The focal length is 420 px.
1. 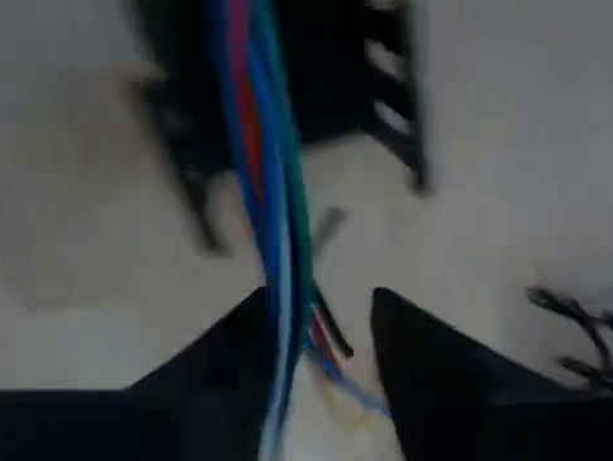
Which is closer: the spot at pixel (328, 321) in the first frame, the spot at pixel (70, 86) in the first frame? spot at pixel (70, 86) in the first frame
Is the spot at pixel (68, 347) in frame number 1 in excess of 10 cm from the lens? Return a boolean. True
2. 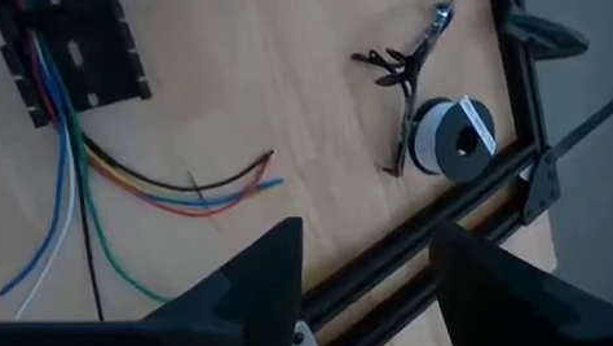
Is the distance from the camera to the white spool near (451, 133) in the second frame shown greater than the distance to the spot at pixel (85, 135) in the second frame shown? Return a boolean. True
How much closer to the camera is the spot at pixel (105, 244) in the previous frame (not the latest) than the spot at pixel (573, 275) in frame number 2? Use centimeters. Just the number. 197.1
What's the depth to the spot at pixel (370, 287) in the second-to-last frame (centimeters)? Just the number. 15.8
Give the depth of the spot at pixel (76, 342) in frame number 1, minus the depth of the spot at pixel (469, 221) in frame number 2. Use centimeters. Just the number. -24.5
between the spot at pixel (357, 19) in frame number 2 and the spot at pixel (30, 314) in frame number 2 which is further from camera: spot at pixel (357, 19) in frame number 2
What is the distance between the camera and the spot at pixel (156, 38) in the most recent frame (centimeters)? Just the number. 24.8
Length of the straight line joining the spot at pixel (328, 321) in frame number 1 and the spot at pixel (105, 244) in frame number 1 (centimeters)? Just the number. 8.6
